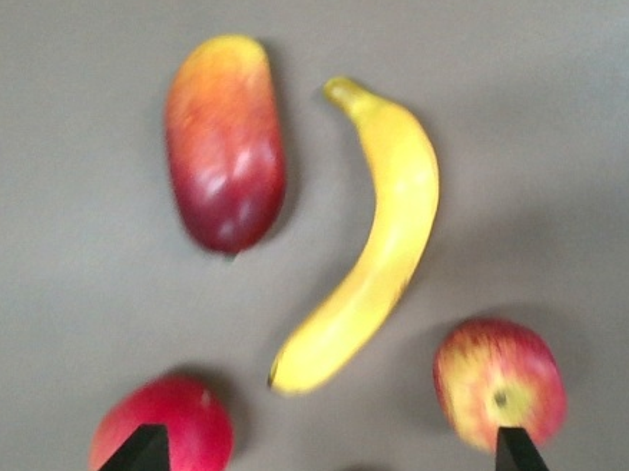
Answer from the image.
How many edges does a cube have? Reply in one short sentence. A cube has twelve edges.
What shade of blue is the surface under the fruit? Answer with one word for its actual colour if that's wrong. Grey
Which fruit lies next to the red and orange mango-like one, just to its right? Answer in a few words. The yellow banana
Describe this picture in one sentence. Several pieces of fruit, including a banana, lie spread out on a plain grey surface, with dark gripper tips showing at the bottom edge.
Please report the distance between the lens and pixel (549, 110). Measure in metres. Approximately 0.324 m.
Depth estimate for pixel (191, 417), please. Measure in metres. Approximately 0.321 m.
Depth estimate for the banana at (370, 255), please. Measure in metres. Approximately 0.311 m.
